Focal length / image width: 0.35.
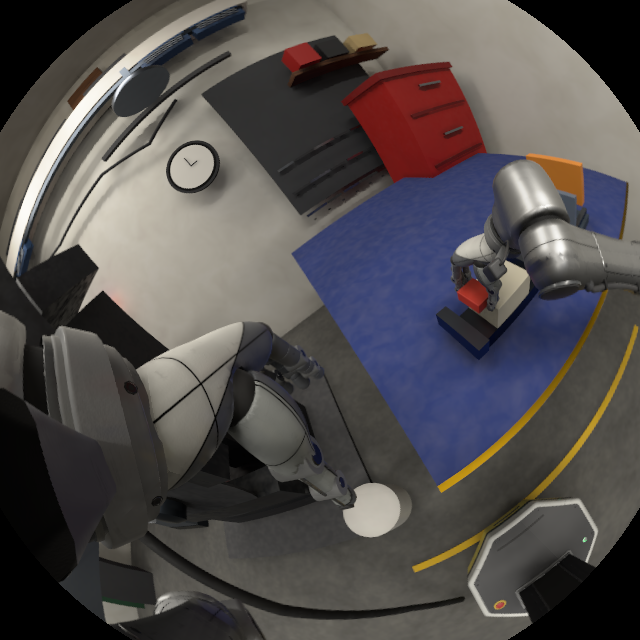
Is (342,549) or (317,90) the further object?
(317,90)

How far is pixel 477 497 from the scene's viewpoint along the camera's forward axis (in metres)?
0.63

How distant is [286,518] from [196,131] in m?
2.95

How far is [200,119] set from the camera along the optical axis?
3.709ft

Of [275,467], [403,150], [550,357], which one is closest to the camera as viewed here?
[275,467]

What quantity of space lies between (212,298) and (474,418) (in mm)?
2201

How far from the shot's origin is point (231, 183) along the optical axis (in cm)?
153.8

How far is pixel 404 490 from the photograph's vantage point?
0.82 m

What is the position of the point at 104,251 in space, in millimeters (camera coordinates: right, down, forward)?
(-2102, -668, 1381)

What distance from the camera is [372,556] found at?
0.67 metres

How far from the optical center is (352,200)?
1901mm

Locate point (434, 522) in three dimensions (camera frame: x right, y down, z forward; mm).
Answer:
(558, 987, 665)

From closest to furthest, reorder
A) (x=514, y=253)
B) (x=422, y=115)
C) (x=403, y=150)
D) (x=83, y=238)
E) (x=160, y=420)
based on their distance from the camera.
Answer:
1. (x=160, y=420)
2. (x=514, y=253)
3. (x=422, y=115)
4. (x=403, y=150)
5. (x=83, y=238)

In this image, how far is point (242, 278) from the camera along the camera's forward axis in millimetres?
2011

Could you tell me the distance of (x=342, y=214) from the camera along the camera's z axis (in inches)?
76.88

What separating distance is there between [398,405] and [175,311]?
7.401 feet

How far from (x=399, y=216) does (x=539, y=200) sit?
3.167 ft

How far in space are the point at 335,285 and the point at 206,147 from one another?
1559 mm

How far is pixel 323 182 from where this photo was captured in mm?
1584

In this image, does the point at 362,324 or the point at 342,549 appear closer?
the point at 362,324

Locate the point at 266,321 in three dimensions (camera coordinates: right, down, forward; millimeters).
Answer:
(-567, 16, 2322)

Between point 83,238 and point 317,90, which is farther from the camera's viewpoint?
point 83,238

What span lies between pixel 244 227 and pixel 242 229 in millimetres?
25
